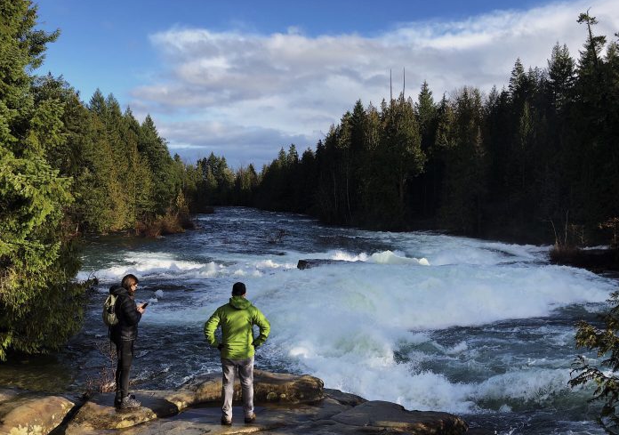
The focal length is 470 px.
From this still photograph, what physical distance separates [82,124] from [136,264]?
22205 mm

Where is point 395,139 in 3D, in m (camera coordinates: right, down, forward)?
(11.66, -10.63, 63.71)

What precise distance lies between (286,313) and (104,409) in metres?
9.90

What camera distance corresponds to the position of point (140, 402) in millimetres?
7937

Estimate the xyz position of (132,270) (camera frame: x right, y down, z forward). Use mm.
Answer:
(-9822, 2954, 26063)

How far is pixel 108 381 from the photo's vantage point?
966 centimetres

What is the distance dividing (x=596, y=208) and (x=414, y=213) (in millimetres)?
34797

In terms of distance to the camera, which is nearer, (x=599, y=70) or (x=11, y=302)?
(x=11, y=302)

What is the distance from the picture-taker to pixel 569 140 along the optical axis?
135 feet

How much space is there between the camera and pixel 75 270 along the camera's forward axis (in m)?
11.6

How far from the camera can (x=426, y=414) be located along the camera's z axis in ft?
26.9

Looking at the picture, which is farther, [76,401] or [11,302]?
[11,302]

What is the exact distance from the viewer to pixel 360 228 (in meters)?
66.0

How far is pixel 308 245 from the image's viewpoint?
138 ft

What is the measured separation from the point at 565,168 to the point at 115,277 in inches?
1561

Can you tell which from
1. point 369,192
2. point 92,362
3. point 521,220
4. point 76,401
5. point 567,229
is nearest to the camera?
point 76,401

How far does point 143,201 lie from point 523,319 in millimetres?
46895

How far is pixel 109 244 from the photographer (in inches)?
1580

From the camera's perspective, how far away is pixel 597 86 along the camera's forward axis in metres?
33.4

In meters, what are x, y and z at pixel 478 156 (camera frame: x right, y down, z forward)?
(19.57, -7.13, 54.38)

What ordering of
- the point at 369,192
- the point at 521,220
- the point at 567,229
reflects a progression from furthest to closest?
the point at 369,192
the point at 521,220
the point at 567,229

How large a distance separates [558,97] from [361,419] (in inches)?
2813
